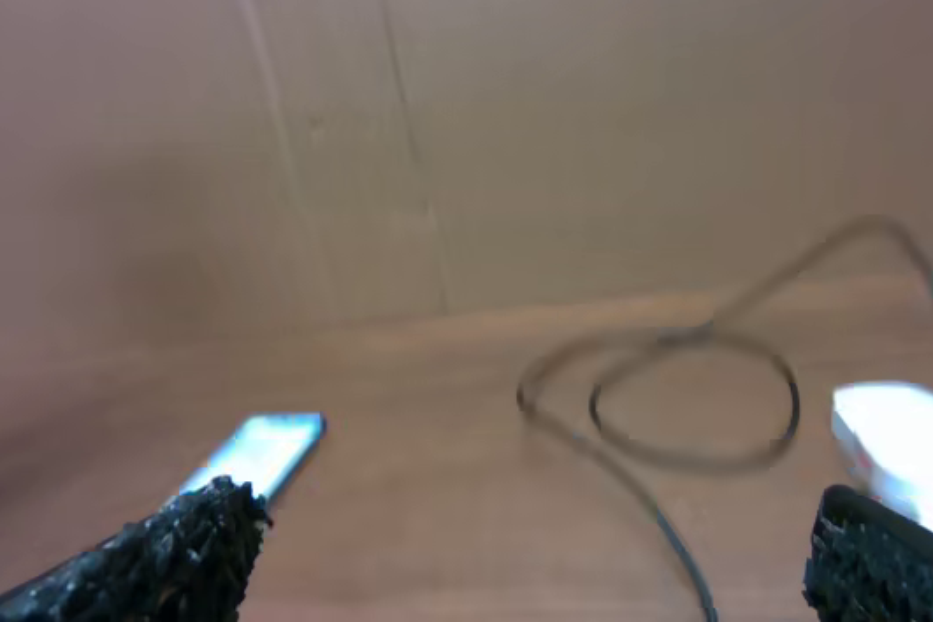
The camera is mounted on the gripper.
Prompt: Is the phone at (264, 450) on the gripper's right or left side?
Response: Left

Prompt: The gripper tips — how far from the socket at (925, 450) in inches?
Response: 10.4 inches

Prompt: What's the range from the camera to the phone at (264, 450) in inches?
Response: 17.6 inches

